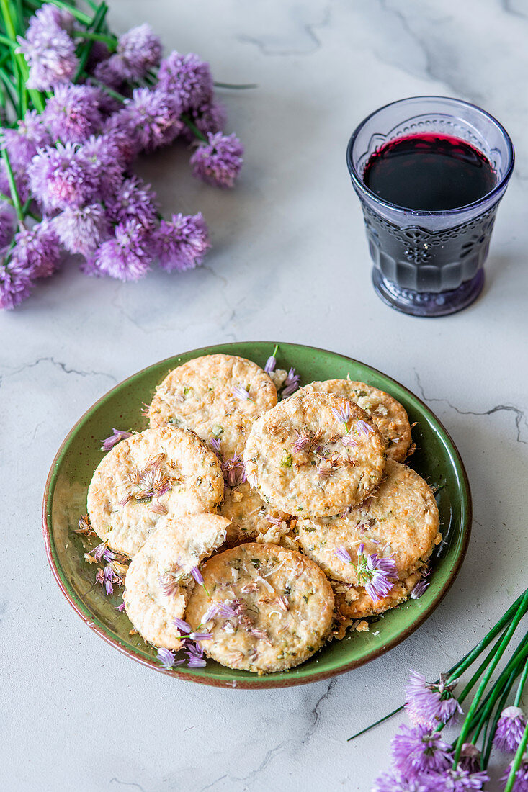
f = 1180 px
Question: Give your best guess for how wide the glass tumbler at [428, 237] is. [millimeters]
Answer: Probably around 72 millimeters.

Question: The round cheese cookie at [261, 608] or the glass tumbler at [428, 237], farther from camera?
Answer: The glass tumbler is the farther one.

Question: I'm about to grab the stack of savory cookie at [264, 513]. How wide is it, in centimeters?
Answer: Maybe 15.7 centimeters.

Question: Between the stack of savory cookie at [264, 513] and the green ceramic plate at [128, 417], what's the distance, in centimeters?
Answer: Somewhere around 9.9 centimeters.

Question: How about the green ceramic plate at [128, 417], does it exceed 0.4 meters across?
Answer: no

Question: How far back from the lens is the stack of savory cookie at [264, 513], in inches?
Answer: 21.5 inches, roughly.

